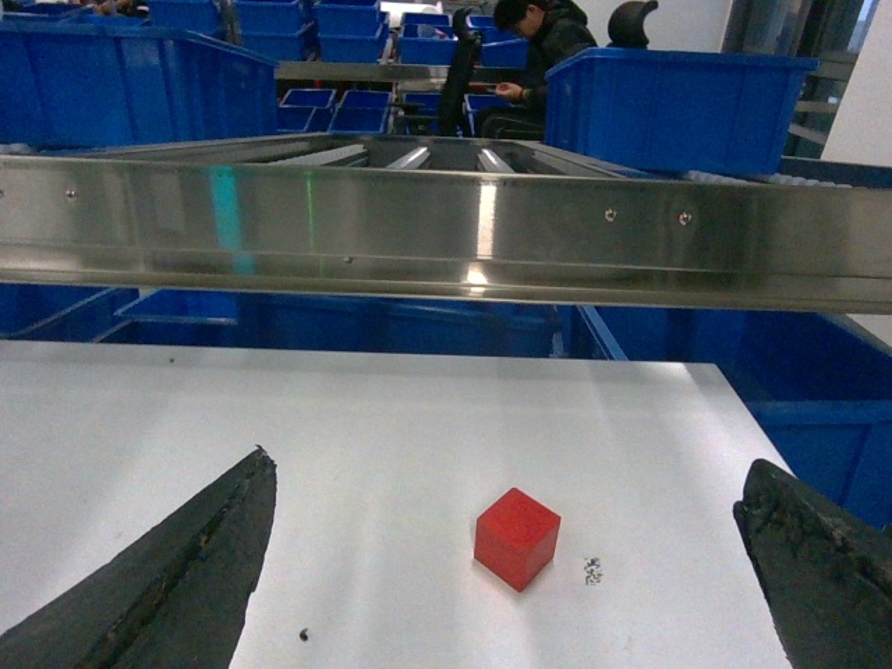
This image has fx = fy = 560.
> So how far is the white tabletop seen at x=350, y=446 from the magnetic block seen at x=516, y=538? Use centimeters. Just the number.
16.6
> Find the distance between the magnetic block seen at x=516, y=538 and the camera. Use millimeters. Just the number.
308
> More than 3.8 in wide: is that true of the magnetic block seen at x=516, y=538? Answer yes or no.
No.
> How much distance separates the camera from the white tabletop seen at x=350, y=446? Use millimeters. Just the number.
425
